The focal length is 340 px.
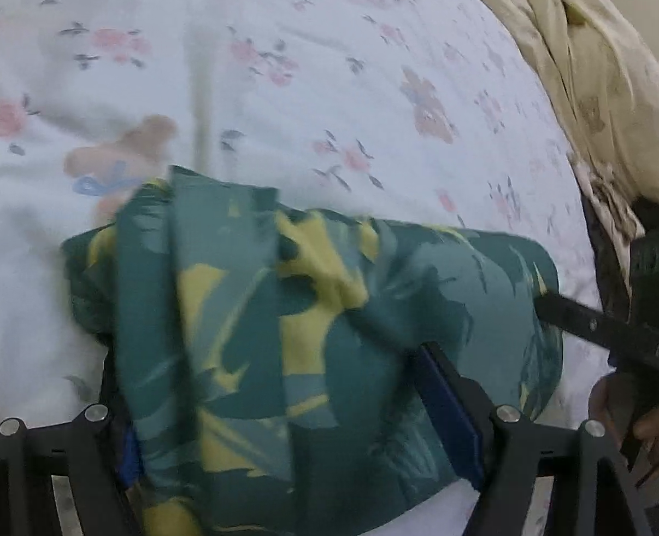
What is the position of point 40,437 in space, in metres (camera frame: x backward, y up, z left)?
(-0.052, -0.044, 0.070)

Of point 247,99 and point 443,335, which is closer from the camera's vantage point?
point 443,335

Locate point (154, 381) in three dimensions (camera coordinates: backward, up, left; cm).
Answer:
(-7.3, -2.9, 4.3)

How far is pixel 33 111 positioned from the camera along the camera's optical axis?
90 mm

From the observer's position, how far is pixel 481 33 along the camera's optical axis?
1.284 ft

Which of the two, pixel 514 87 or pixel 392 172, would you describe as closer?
pixel 392 172

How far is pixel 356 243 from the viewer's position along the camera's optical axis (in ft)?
0.362

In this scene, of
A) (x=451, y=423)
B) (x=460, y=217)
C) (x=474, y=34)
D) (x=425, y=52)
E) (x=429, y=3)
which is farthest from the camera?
(x=474, y=34)

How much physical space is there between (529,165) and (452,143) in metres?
0.143

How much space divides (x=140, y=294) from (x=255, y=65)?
149mm

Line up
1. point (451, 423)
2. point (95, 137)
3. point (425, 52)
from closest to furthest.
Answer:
1. point (451, 423)
2. point (95, 137)
3. point (425, 52)

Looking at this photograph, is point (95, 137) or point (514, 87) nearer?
point (95, 137)

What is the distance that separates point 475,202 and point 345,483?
0.226 meters

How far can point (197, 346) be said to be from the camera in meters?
0.073

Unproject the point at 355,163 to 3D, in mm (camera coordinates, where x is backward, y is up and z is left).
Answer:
(-181, 58, -15)

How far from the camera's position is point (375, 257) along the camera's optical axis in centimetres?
11.2

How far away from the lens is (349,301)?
0.101 metres

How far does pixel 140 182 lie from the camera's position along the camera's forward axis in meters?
0.114

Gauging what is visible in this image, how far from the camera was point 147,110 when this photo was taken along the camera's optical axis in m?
0.121

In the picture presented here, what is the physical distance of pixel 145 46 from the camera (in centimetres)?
12.6

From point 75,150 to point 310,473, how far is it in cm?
14.6

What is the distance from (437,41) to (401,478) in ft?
1.276

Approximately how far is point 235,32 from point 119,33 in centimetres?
7.0
